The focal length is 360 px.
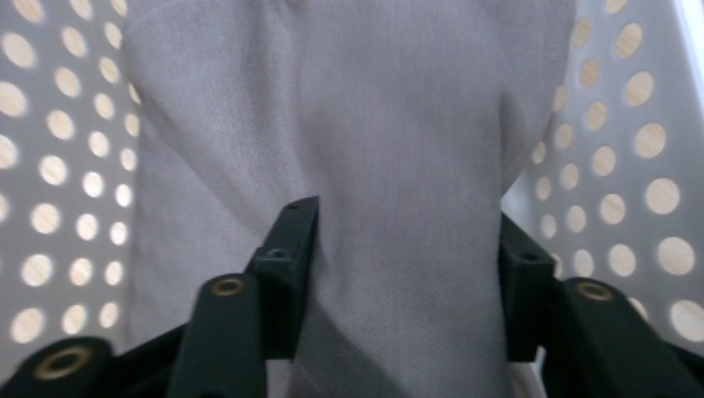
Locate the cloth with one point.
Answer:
(357, 106)

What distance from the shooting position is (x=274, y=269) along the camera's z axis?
0.235ft

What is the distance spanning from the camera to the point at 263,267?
0.236 ft

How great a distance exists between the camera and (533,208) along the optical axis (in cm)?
16.7

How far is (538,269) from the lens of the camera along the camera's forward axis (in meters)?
0.07

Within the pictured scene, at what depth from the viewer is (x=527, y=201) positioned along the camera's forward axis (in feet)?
0.55

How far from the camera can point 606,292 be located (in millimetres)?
67
